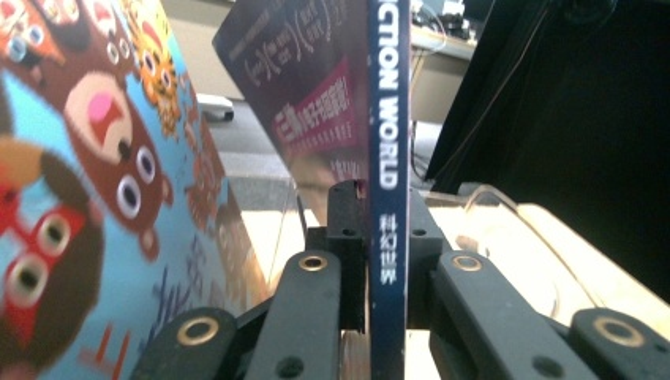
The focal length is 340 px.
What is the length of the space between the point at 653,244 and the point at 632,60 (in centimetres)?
60.2

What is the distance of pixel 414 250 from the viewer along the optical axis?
7.8 centimetres

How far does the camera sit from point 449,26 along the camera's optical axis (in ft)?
5.393

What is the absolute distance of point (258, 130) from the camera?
73.16 inches

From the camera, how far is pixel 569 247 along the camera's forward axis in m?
0.535

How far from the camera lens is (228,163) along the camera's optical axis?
5.001 ft

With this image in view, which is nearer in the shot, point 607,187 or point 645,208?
point 645,208

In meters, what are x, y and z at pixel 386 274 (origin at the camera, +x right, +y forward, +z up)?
(0.010, 0.067, -0.017)

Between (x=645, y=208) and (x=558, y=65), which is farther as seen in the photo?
(x=558, y=65)

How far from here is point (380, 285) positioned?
68 millimetres

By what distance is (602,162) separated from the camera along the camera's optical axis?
1.218 m

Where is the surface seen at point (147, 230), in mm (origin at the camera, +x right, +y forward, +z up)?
(-58, 106, -13)

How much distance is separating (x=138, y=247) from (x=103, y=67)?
5.3 centimetres

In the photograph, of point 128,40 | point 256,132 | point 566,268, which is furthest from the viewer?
point 256,132

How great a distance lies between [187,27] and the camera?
45.07 inches

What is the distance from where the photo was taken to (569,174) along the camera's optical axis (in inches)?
52.22

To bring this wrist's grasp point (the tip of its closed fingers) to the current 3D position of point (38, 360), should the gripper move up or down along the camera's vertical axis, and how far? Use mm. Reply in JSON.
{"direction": "down", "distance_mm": 22}

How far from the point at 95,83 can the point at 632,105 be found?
4.927 feet

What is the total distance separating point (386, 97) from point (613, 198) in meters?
1.482

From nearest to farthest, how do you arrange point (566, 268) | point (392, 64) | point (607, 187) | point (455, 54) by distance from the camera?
point (392, 64), point (566, 268), point (607, 187), point (455, 54)

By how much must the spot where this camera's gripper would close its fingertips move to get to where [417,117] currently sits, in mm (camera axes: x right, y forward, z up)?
(402, 1603, 367)

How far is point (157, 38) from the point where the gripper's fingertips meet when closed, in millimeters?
118

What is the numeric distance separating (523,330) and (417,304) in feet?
0.098

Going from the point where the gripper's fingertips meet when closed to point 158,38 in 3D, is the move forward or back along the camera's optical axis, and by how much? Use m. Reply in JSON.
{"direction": "forward", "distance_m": 0.035}

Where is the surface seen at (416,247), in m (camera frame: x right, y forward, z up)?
(0.018, 0.078, -0.013)

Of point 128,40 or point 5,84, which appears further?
point 128,40

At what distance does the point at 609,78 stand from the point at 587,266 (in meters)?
1.041
